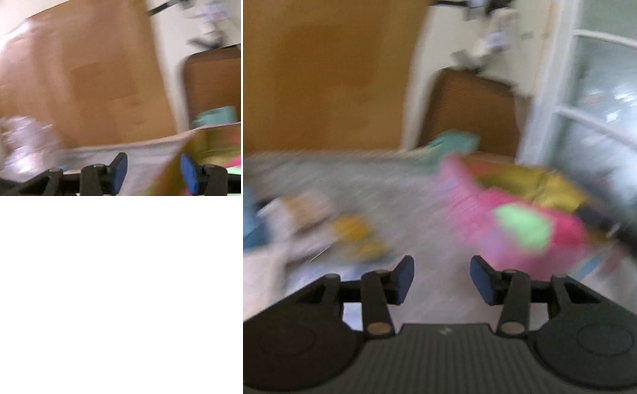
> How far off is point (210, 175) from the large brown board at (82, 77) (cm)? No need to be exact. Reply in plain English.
Approximately 56 cm.
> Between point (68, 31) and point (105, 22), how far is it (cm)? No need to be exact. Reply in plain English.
Roughly 13 cm.
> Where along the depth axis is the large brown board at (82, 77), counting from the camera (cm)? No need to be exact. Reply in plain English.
Looks like 60 cm.
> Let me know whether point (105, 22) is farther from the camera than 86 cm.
No.
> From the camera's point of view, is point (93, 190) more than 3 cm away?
Yes.
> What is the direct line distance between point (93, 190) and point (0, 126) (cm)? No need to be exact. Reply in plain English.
Roughly 90 cm.
